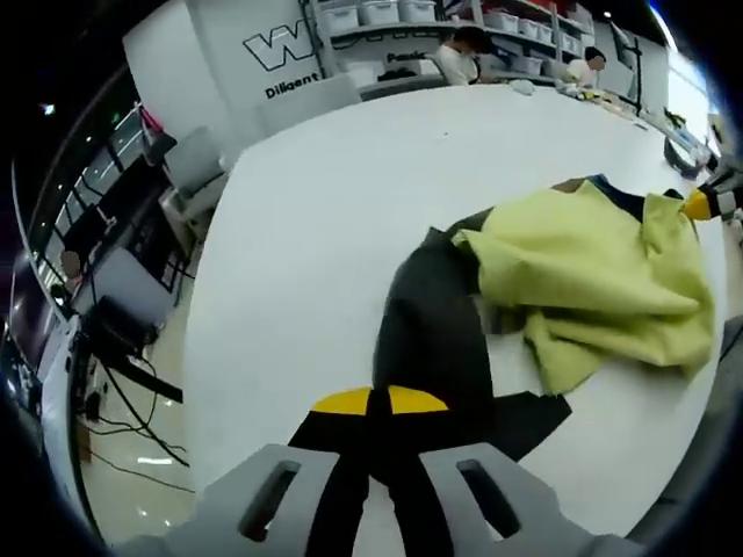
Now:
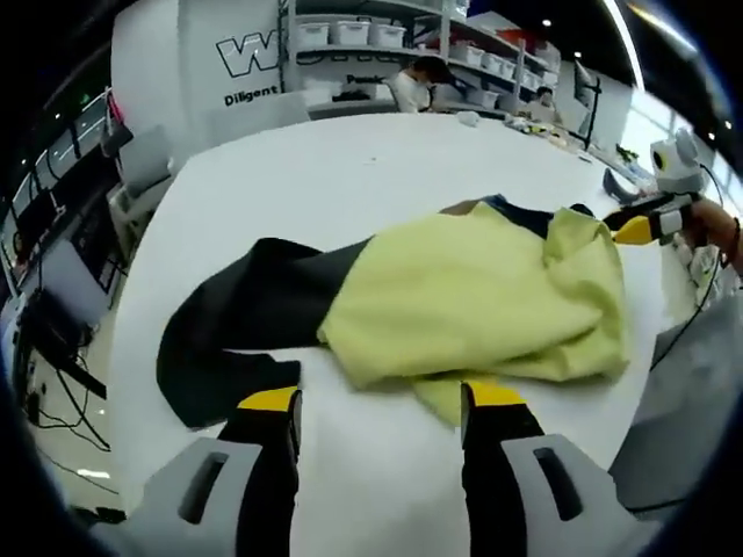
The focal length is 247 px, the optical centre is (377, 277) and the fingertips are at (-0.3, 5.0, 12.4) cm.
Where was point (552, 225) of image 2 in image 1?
[645, 208]
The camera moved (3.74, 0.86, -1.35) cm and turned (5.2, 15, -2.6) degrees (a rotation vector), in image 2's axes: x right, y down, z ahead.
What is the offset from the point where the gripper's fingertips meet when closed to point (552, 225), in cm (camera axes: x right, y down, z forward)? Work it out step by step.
Same point in image 1: (645, 208)
Lens distortion: too large to triangulate
Depth by eye ≈ 23.8 cm
Right of the camera ≈ 21.0 cm
Down from the camera ≈ -6.3 cm
Offset = (right, down, depth) - fingertips = (21.0, -6.3, 23.8) - (-0.3, 5.0, 12.4) = (21.3, -11.3, 11.4) cm
Would the fingertips close on that exact spot? no
